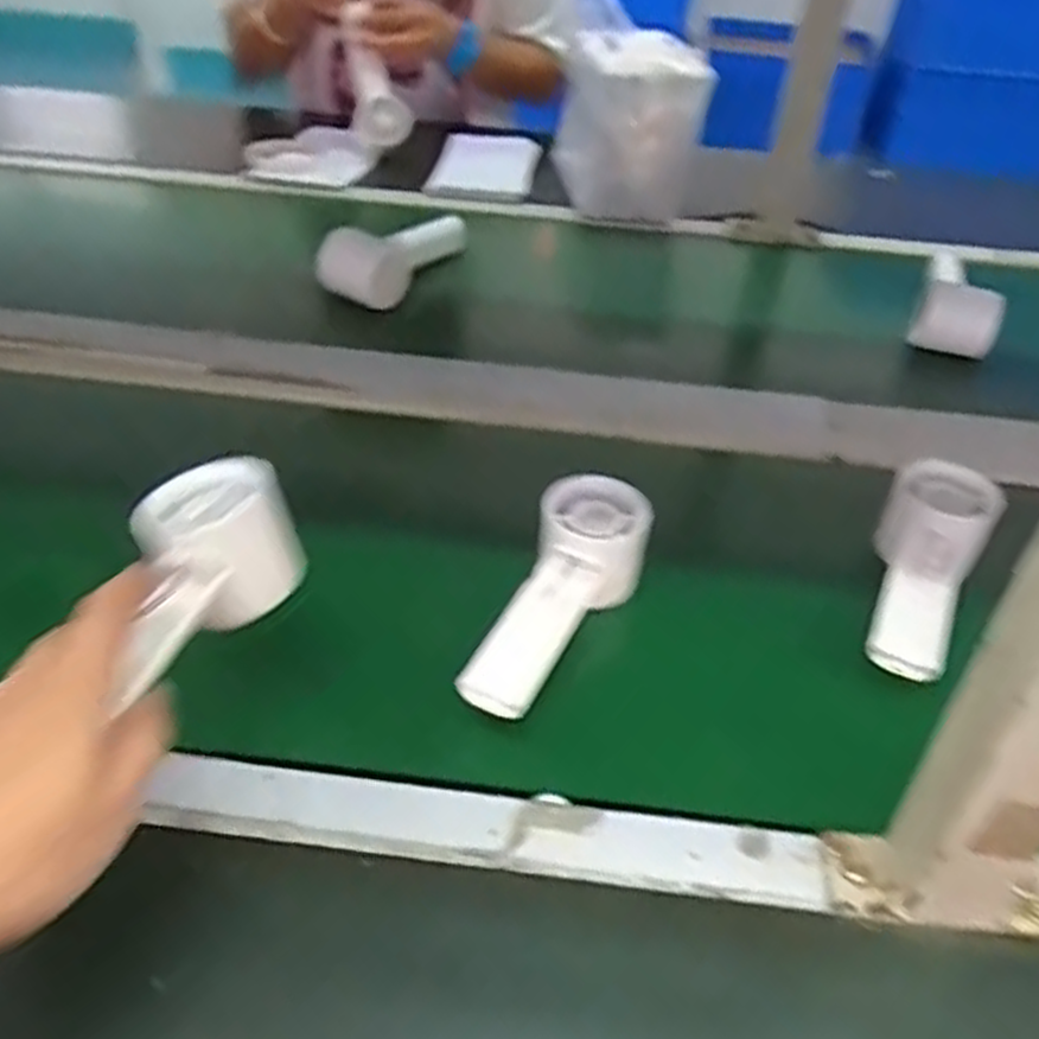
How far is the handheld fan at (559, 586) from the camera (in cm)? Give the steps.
Opposite edges: (619, 479), (505, 718)
True size ≈ 14.1 cm
Size in pixels = √((619 − 505)² + (718 − 479)²) = 265 px
Focal length ≈ 940 px
Distance from the camera = focal length × true size / size in pixels = 940 × 14.1 / 265 = 50.0 cm
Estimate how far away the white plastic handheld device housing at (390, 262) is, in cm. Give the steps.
Opposite edges: (315, 263), (464, 247)
True size ≈ 13.7 cm
Size in pixels = √((464 − 315)² + (263 − 247)²) = 150 px
Distance from the camera = focal length × true size / size in pixels = 940 × 13.7 / 150 = 85.9 cm
